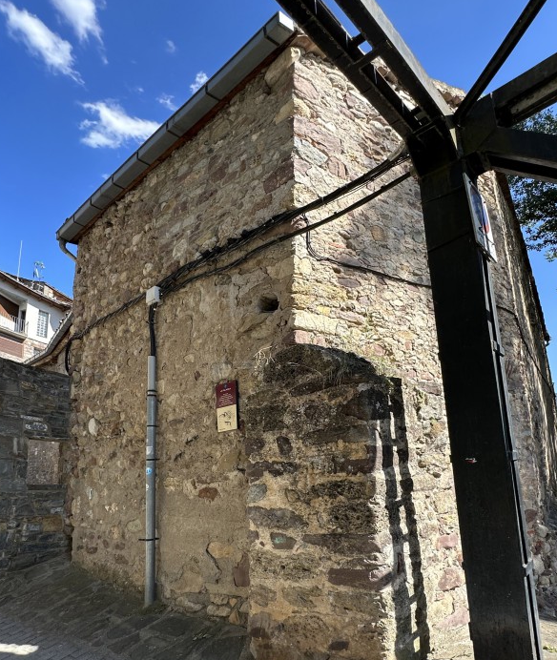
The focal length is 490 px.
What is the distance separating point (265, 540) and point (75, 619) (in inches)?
133

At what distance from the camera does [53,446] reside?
1374 centimetres

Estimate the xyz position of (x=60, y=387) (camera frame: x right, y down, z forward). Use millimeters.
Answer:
(-3617, 964, 8299)

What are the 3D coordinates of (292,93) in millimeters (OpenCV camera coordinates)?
(137, -2301, 4914)

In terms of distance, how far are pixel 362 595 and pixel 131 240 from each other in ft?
17.8

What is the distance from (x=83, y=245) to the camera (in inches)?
318

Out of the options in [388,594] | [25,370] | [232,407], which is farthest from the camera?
[25,370]

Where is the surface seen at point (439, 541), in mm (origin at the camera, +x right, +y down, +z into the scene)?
(1245, 1637, 3744)

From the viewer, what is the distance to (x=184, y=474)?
5.00m

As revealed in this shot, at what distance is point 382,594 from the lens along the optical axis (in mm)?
2772

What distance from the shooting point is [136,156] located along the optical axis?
21.1 ft

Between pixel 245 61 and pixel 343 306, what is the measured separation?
9.15 ft

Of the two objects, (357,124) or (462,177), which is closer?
(462,177)

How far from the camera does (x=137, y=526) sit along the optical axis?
215 inches

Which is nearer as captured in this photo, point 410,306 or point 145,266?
point 410,306

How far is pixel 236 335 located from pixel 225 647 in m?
2.64

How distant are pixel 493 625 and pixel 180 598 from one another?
10.2ft

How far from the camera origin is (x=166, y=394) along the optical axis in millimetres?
5493

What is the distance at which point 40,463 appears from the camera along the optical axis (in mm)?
13465

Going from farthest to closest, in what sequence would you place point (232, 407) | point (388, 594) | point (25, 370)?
point (25, 370), point (232, 407), point (388, 594)

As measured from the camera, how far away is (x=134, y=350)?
6174 mm

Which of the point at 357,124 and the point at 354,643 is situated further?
the point at 357,124

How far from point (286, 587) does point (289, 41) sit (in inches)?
195
